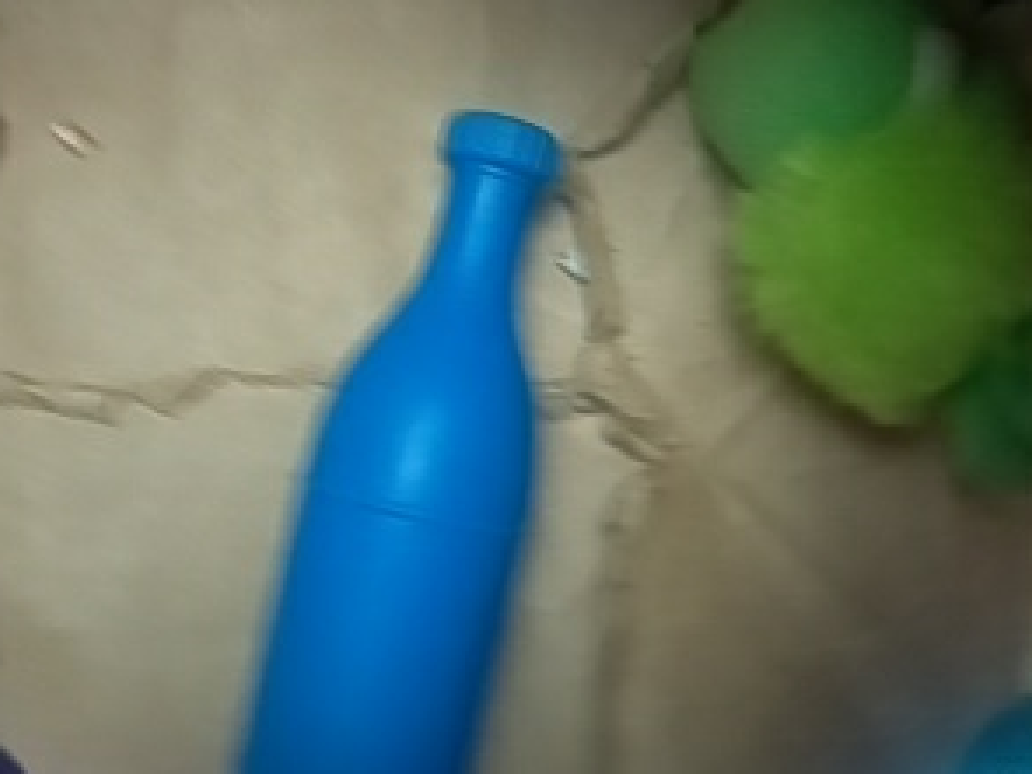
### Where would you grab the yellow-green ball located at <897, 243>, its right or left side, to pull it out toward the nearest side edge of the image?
Right.

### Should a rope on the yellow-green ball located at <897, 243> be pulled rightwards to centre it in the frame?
No.

